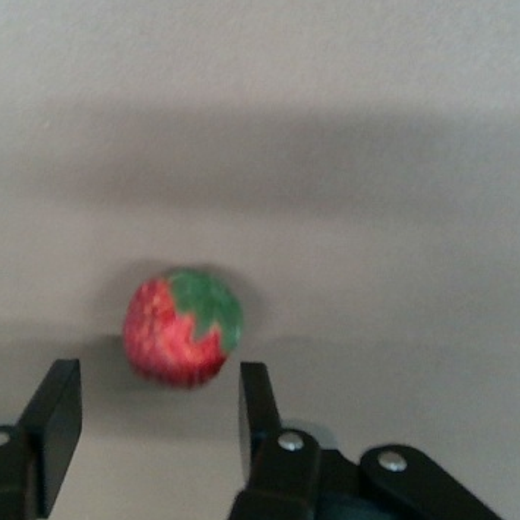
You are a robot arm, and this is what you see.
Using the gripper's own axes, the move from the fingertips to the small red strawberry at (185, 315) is 0.3 inches right, 1.0 inches up and 0.2 inches back.
